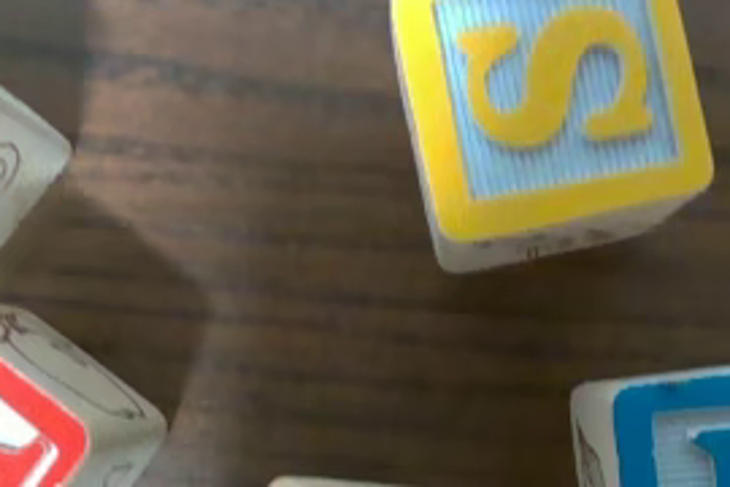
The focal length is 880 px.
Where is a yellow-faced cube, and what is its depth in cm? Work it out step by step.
Pixel: (544, 60)
Edges: (411, 129), (691, 66)
Size in the image = sqrt((691 - 411)^2 + (129 - 66)^2) = 287 px
Physical size ≈ 3.0 cm
Depth = focal length * physical size / size in the image = 880 * 3.0 / 287 = 9.2 cm
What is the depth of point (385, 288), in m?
0.125
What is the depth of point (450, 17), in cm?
9.5
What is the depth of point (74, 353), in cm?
12.4
